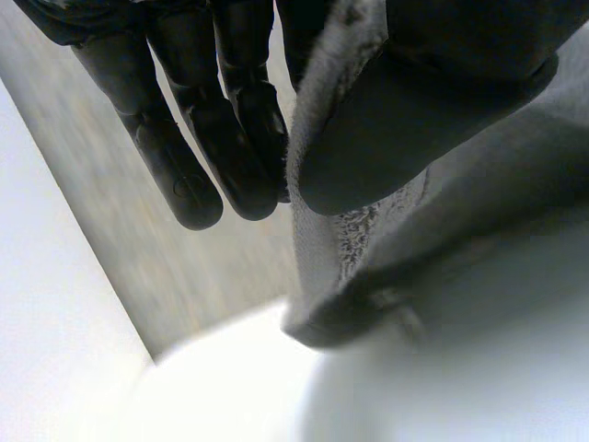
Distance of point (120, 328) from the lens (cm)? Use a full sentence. The estimated depth of point (120, 328) from the camera is 54.6 cm.
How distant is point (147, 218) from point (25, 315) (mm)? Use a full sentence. Measured in 3D, the distance from point (25, 315) to point (147, 218) is 223 mm.
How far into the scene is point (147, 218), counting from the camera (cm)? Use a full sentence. Point (147, 218) lies at roughly 57.5 cm from the camera.
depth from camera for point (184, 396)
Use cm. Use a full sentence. The distance between the lens and point (184, 396) is 43.5 cm.
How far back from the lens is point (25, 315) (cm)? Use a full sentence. The range from the camera to point (25, 315) is 38.8 cm.
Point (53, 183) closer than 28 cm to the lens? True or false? False.
